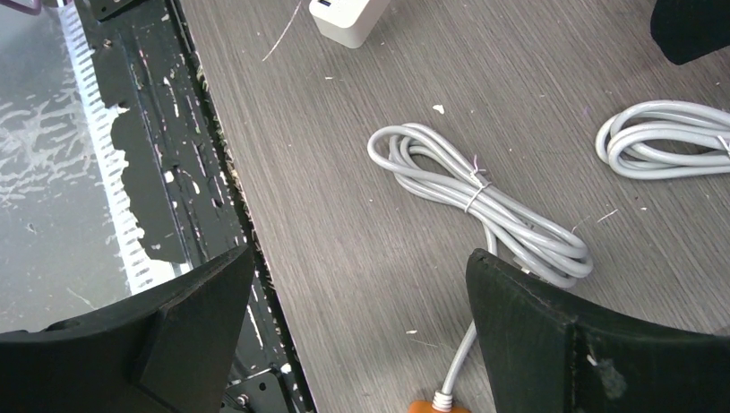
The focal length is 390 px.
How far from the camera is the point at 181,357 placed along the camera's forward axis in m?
0.09

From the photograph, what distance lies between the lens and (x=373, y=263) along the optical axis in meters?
0.32

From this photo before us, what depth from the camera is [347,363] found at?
309mm

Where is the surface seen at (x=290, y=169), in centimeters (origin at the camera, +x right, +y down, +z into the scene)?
(-6.7, -3.3, 34.9)

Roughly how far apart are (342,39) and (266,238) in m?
0.19

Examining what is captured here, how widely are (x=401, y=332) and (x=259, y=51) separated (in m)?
0.29

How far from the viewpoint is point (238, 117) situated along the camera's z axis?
37.1cm

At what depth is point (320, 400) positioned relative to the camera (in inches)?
12.17

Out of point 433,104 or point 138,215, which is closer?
point 433,104

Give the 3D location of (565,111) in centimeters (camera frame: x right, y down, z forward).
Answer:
(15.8, -7.5, 30.4)

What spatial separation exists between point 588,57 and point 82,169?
487mm

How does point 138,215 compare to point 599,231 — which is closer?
point 599,231

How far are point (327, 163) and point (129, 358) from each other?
0.28m

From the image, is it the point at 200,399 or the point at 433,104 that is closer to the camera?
the point at 200,399

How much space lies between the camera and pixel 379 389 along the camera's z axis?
30.0 centimetres

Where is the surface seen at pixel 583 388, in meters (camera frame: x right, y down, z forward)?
(0.039, 0.033, 0.068)

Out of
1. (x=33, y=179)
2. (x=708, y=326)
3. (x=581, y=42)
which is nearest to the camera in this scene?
(x=708, y=326)

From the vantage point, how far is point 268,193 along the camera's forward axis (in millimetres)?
351

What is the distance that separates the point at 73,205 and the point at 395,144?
1.108 ft

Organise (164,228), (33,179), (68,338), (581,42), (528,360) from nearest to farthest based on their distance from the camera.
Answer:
(68,338)
(528,360)
(581,42)
(164,228)
(33,179)

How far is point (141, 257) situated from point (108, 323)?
334 mm

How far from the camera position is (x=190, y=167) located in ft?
1.23

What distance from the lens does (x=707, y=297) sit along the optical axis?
262 millimetres
